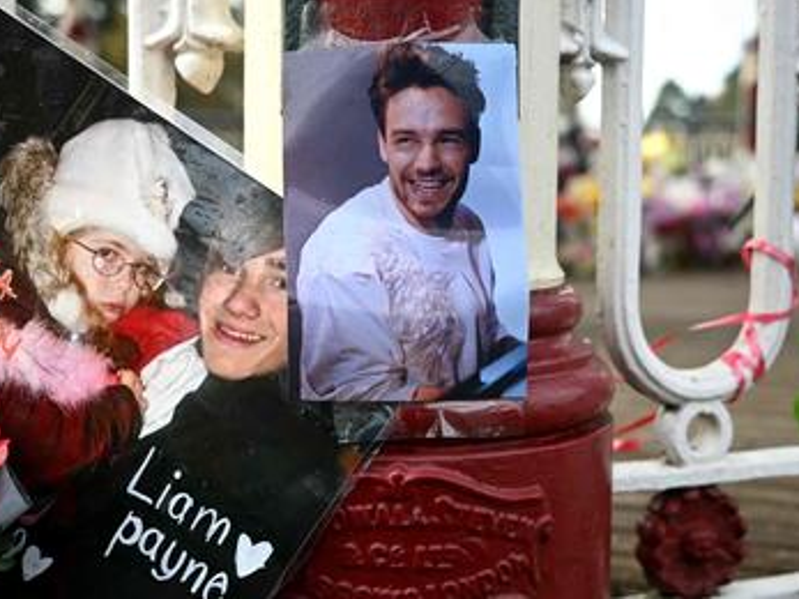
1. What is the length of the photo of man @ 413,240 at its widest or tallest, whichever is longer, in cm? Round it.
14cm
2. What's the distance from my viewpoint to the photo of man @ 413,240, in cm? Round it.
64cm
